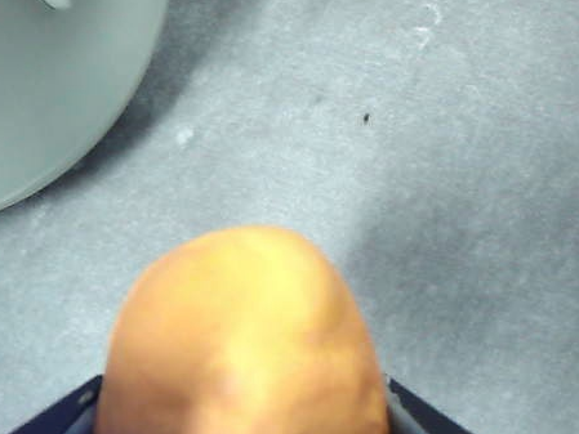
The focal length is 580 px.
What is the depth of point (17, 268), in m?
0.288
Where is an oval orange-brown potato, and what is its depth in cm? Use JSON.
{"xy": [237, 397], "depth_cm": 8.9}
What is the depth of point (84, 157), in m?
0.290
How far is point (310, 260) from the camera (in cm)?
11.1
